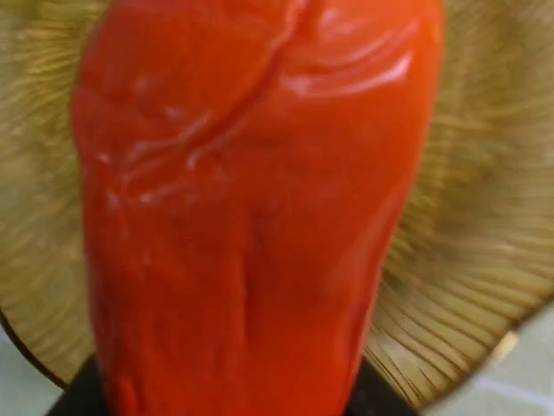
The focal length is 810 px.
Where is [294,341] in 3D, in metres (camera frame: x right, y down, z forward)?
(0.002, 0.014, 0.086)

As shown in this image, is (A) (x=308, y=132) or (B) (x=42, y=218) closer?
(A) (x=308, y=132)

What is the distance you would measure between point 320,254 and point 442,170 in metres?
0.204

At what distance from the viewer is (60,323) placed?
27.1cm

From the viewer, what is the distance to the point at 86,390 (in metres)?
0.099

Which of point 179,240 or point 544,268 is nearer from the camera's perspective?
point 179,240

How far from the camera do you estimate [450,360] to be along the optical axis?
24.1 cm

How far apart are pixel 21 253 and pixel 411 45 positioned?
22.7 cm

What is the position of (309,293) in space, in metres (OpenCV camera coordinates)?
(0.003, 0.009, 0.084)

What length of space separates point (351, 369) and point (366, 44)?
0.038 m

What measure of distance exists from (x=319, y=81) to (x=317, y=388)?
0.033 meters

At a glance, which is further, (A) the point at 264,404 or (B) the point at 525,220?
(B) the point at 525,220

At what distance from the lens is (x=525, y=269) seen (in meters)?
0.245

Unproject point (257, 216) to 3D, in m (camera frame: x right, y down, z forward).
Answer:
(-0.002, 0.001, 0.080)

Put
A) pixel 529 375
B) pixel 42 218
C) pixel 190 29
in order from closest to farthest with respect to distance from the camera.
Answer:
pixel 190 29 < pixel 529 375 < pixel 42 218

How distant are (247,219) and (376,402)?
0.032 metres

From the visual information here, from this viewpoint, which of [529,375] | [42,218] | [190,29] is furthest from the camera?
[42,218]

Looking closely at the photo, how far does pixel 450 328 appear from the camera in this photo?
0.249 m

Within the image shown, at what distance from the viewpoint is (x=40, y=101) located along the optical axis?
12.14 inches

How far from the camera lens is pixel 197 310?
83mm

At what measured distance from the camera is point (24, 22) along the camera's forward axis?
1.000ft

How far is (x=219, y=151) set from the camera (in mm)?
79

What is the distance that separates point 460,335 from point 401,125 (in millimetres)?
173
